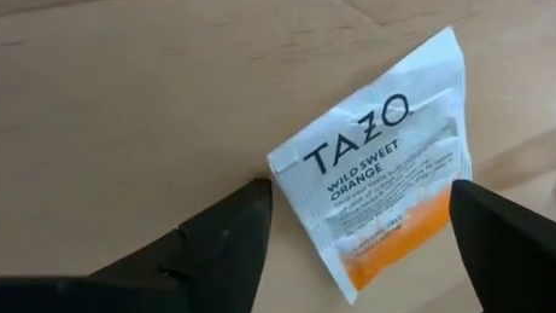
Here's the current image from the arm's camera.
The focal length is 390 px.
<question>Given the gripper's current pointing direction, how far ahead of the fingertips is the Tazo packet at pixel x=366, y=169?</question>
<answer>1.4 centimeters.</answer>
